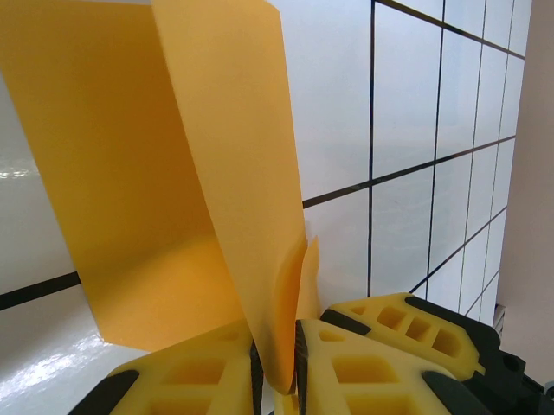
Give an estimate of the distance between the spot at pixel (320,357) and the spot at pixel (175,354). (Unit: mm) Tell me briefly.
Around 30 mm, point to point.
Which is the more distant of the spot at pixel (138,53) and the spot at pixel (328,258)? Tell me briefly.
The spot at pixel (328,258), by depth.
Estimate the distance between the camera and the spot at pixel (320,357). (Unit: mm) Tell me briefly.
68 mm from the camera.
Distance of the spot at pixel (402,262) from the lens in mm? Tell me briefly.
Close to 253 mm.
The spot at pixel (338,188): how much farther than the spot at pixel (116,123) in mm? Tell me briefly.
85 mm farther.
What's the range from the camera to the spot at pixel (175,354) in mm? Answer in a sentence.
It's about 70 mm away.
Distance between the spot at pixel (138,53) and the spot at pixel (328,258) please
(Unit: mm) Tell me briefly.
130 mm
